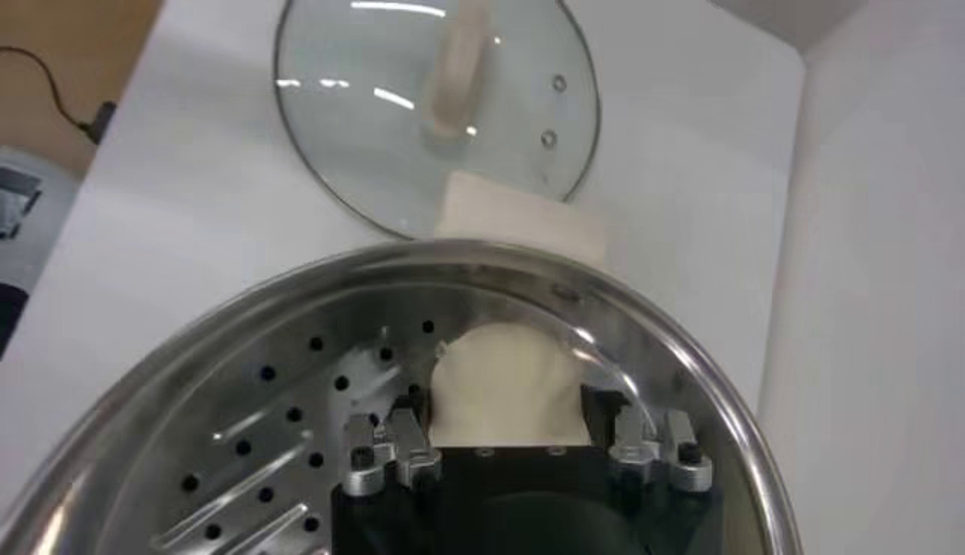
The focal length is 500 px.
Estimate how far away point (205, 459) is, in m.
0.217
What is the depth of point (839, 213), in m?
0.483
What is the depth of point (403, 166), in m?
0.413
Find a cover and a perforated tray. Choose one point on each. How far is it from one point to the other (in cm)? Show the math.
Cover: pixel (438, 100), depth ~ 38.9 cm
Perforated tray: pixel (258, 438), depth ~ 22.5 cm
Difference across the image ~ 22.5 cm
Depth difference = 38.9 - 22.5 = 16.4 cm
Distance = sqrt(difference across the image**2 + depth difference**2) = sqrt(22.5**2 + 16.4**2) = 27.8 cm
